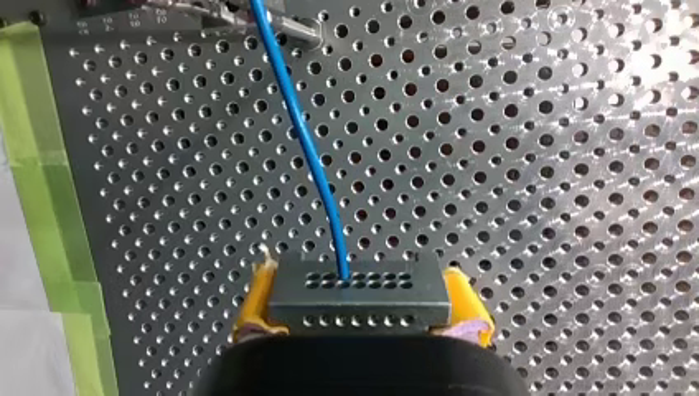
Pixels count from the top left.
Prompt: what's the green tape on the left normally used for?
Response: tape like that is normally used for sticking things down or masking off edges.

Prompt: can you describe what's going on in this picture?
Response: a metal block with rows of holes is held between two yellow-orange fingers over a shiny metal surface full of holes. a thin blue cable runs down from the top to the block. there's green tape along the left side next to something white.

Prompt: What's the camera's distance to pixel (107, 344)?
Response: 40.2 cm

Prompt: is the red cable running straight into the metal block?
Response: the cable going to the metal block is actually blue, not red.

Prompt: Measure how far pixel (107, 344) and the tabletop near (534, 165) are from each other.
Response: 35.1 cm

